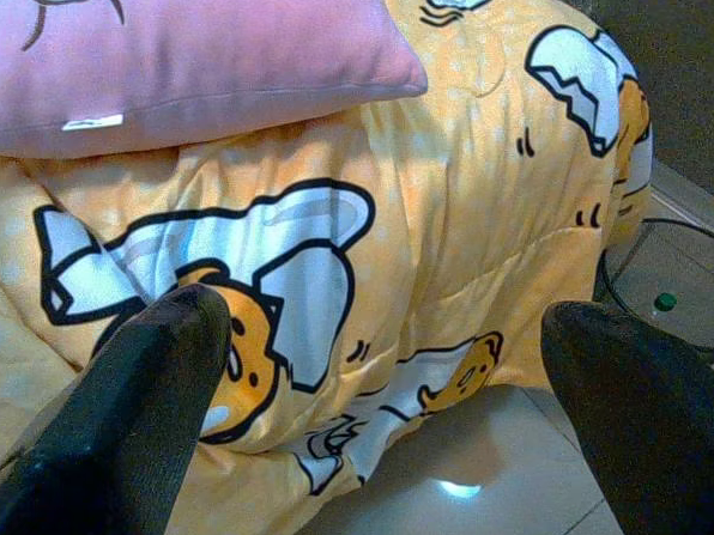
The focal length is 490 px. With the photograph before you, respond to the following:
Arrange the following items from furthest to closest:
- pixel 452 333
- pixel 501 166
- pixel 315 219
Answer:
1. pixel 452 333
2. pixel 501 166
3. pixel 315 219

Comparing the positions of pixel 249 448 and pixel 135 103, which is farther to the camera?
pixel 249 448

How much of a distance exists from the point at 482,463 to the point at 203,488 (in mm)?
603

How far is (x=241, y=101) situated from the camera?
0.897ft

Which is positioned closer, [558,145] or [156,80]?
[156,80]

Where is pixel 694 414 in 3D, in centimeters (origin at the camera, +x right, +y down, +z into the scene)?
(4.4, 1.9, 6.3)

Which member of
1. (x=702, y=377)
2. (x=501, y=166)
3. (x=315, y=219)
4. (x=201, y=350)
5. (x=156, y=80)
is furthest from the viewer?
(x=501, y=166)

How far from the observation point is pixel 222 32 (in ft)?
0.827

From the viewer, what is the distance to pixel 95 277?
259 mm

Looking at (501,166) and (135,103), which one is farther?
(501,166)

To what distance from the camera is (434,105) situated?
371 mm

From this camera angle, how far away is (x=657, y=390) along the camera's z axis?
0.069 metres

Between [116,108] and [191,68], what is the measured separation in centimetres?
4.4

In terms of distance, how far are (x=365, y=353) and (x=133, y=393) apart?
322mm

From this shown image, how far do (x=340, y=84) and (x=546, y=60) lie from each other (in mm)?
229

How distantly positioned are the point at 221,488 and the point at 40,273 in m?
0.183

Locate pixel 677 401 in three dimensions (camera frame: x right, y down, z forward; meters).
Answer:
(0.043, 0.018, 0.065)

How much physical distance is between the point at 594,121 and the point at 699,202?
83.3 cm

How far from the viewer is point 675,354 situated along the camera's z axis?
2.80 inches

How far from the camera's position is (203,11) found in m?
0.249

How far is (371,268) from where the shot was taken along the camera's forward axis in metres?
0.347

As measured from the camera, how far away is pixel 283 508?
15.31 inches

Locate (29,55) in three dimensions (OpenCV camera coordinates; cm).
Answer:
(-16.3, -10.5, 23.5)
